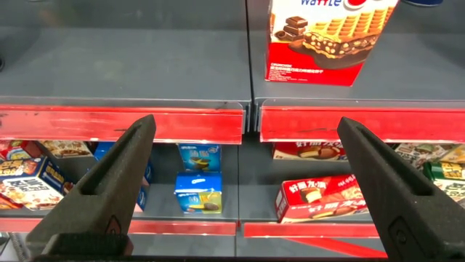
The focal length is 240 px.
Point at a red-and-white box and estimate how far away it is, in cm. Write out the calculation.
Position in the image: (325, 31)
Edge pixels: (268, 36), (375, 43)
Apparent size = sqrt((375 - 268)**2 + (43 - 36)**2) = 107 px
Real size ~ 9.8 cm
Distance = focal length * real size / apparent size = 240 * 9.8 / 107 = 22.0 cm
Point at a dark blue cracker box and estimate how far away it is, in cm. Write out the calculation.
Position in the image: (197, 189)
Edge pixels: (174, 192), (221, 192)
Apparent size = 221 - 174 = 47 px
Real size ~ 9.5 cm
Distance = focal length * real size / apparent size = 240 * 9.5 / 47 = 48.5 cm
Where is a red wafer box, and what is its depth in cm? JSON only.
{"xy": [323, 197], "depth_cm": 49.1}
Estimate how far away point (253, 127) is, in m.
0.259
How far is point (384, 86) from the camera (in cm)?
25.9
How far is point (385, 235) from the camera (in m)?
0.087
